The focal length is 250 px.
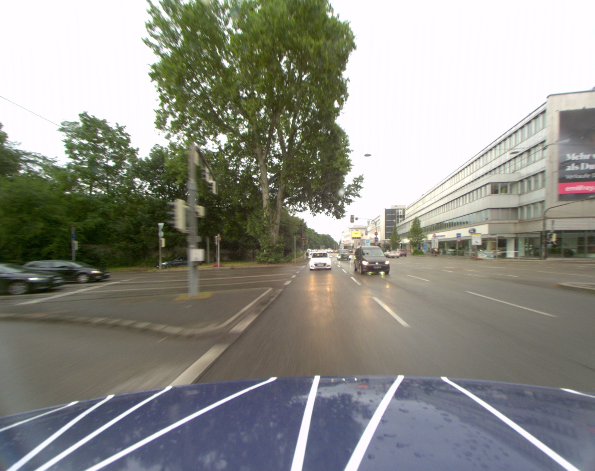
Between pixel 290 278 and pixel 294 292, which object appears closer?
pixel 294 292

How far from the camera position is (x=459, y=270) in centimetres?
1596

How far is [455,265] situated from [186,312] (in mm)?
21954

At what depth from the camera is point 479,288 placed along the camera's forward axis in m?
8.95

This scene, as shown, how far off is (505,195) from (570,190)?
6.68 meters

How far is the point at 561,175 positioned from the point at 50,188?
55.4 metres

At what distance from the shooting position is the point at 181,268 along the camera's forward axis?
86.5 ft

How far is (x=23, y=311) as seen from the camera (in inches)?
325

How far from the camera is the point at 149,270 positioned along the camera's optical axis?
82.4ft

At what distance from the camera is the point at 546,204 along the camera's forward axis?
86.7 feet

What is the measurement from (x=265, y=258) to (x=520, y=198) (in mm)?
34687

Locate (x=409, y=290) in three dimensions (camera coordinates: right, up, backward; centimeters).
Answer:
(437, -215, -912)

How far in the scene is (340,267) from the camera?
21.6m

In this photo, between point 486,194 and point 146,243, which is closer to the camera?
point 146,243

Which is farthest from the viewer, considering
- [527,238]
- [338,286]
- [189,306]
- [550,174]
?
[527,238]

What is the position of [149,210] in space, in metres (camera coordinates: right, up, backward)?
(-16.52, 2.72, -29.82)

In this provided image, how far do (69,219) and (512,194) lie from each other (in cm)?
5272

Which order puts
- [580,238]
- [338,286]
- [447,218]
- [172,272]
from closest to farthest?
[338,286], [172,272], [580,238], [447,218]

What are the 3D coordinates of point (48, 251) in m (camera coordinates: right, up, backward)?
(-23.61, -1.68, -25.79)

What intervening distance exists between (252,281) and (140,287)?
231 inches

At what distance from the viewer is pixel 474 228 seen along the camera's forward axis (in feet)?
119

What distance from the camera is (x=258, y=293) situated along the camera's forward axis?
943 centimetres

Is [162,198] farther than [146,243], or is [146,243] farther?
[162,198]
